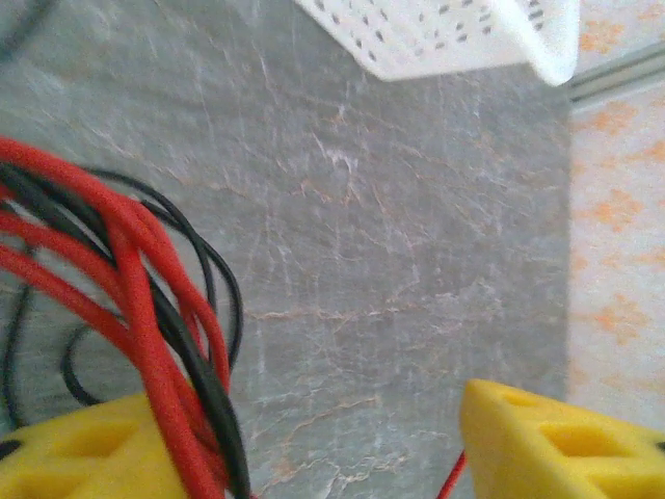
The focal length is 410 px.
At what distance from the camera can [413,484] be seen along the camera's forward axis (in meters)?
0.245

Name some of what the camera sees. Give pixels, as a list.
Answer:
- cables (135, 281)

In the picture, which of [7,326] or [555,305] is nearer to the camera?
[7,326]

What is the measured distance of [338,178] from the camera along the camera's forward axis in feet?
0.761

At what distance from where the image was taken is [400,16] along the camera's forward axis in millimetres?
191

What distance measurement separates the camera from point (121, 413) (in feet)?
0.238

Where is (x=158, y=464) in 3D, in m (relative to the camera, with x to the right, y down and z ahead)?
(-0.028, 0.034, 0.063)

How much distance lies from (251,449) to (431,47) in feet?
0.689

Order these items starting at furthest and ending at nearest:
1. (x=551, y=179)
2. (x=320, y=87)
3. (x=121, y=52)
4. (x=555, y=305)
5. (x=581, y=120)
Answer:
(x=581, y=120) → (x=551, y=179) → (x=555, y=305) → (x=320, y=87) → (x=121, y=52)

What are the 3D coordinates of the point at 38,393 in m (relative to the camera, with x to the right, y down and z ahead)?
(-0.096, 0.048, 0.130)

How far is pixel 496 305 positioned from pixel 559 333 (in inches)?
5.48

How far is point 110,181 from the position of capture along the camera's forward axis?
5.97 inches

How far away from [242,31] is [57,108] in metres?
0.096

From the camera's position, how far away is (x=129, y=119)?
159 mm

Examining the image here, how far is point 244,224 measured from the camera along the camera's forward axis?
18.8 centimetres

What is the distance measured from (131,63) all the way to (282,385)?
0.502ft

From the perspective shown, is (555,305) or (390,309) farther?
(555,305)

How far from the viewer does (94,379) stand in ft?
0.462
